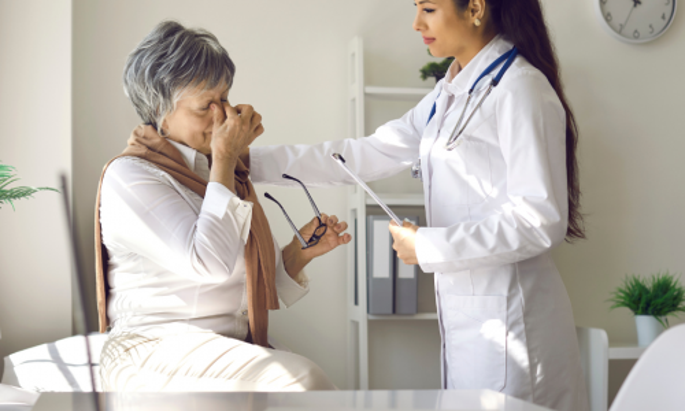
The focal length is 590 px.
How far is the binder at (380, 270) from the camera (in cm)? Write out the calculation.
Edges: (380, 215), (380, 314)
Actual size: about 39.9 cm
Size in pixels = 314 - 215 = 99 px
Distance from the camera = focal length * actual size / size in pixels = 590 * 39.9 / 99 = 237.8 cm
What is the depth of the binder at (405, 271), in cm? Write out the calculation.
Edges: (407, 216), (405, 314)
Actual size: about 39.7 cm
Size in pixels = sqrt((407 - 405)^2 + (314 - 216)^2) = 98 px
Distance from the camera = focal length * actual size / size in pixels = 590 * 39.7 / 98 = 239.0 cm
